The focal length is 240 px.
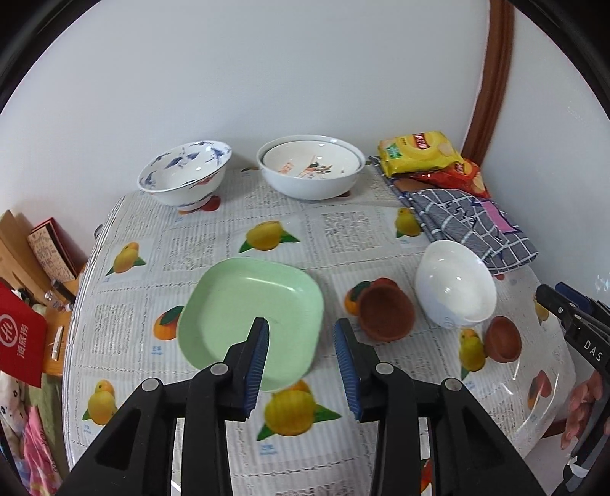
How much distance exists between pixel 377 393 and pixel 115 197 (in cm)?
64.9

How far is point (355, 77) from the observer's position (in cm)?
36.8

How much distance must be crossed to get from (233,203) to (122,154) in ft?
1.03

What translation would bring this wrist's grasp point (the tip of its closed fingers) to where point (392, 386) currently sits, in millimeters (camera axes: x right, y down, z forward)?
(31, 5, -64)

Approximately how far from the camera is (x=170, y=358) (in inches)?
9.02

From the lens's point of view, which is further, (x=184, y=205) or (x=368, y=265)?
(x=184, y=205)

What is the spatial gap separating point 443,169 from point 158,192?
1.820ft

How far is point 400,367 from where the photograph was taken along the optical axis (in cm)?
23.2

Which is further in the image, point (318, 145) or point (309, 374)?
point (318, 145)

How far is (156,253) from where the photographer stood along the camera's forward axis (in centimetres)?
32.1

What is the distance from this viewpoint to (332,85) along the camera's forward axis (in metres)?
0.38

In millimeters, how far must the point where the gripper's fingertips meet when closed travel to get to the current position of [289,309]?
132

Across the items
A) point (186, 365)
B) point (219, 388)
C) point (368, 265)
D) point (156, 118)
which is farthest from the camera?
point (156, 118)

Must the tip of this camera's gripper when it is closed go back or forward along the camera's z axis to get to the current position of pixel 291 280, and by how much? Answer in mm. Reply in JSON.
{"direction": "forward", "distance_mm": 137}

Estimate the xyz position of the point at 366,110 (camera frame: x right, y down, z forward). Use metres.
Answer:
(0.147, -0.350, 0.434)

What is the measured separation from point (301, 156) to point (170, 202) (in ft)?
0.91

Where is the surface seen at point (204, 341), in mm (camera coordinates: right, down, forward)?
(-105, 82, 229)

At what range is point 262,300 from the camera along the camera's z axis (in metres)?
0.27

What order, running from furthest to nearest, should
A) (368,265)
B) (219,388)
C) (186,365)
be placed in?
(368,265) → (186,365) → (219,388)

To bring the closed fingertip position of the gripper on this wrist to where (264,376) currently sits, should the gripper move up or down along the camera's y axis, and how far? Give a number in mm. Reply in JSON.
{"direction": "down", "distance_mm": 77}

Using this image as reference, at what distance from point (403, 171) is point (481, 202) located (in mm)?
188

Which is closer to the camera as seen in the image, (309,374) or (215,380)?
(215,380)

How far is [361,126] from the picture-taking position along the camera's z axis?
0.46 metres

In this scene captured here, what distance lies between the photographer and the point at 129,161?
1.268 feet

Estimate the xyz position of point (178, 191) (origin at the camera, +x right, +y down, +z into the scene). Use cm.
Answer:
(-18.4, -11.1, 30.6)

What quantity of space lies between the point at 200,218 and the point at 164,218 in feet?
0.26

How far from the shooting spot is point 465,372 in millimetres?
220
